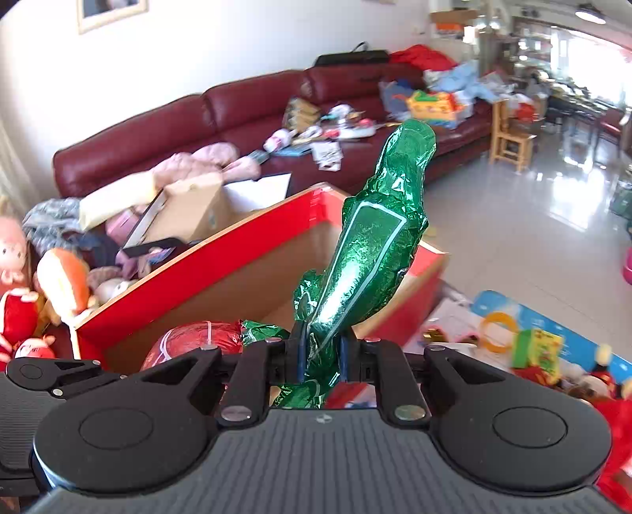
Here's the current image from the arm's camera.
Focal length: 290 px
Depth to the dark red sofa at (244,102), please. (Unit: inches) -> 59.1 inches.
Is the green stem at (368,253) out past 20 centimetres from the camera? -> Nope.
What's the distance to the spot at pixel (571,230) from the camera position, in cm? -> 149.4 centimetres.
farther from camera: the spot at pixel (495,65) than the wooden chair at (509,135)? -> Yep.
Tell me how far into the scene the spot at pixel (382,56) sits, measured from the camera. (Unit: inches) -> 81.1 inches.
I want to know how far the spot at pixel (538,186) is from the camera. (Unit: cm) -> 198.6 centimetres.
